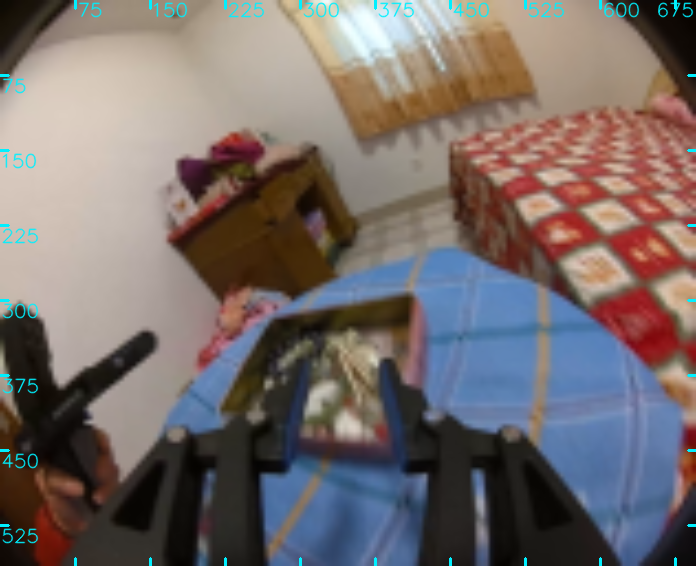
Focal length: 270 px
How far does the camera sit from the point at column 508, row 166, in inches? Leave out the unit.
20.2
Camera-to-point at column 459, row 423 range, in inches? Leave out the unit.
2.8
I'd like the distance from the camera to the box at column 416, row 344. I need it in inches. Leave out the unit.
7.9
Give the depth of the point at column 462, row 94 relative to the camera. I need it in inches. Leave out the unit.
52.5
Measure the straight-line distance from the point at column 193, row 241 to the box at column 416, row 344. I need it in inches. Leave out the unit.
53.8
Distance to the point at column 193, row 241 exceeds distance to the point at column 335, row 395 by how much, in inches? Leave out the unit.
38.7
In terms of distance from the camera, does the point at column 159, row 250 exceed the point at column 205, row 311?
no
